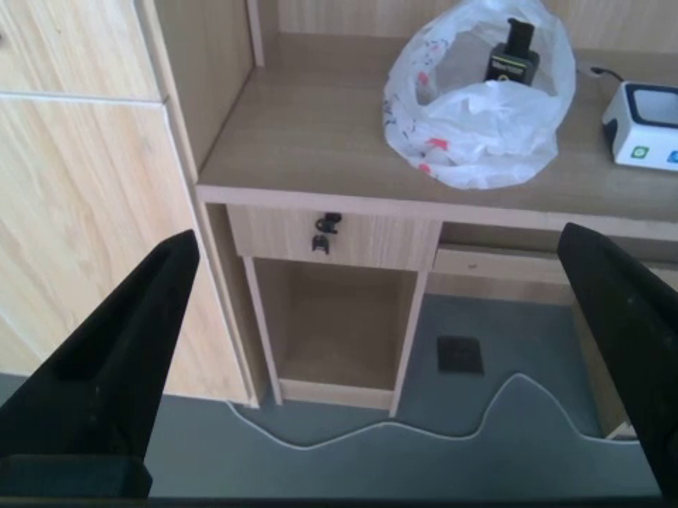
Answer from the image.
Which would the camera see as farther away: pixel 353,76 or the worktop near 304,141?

pixel 353,76

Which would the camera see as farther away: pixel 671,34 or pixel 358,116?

pixel 671,34

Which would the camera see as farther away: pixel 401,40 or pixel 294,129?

pixel 401,40

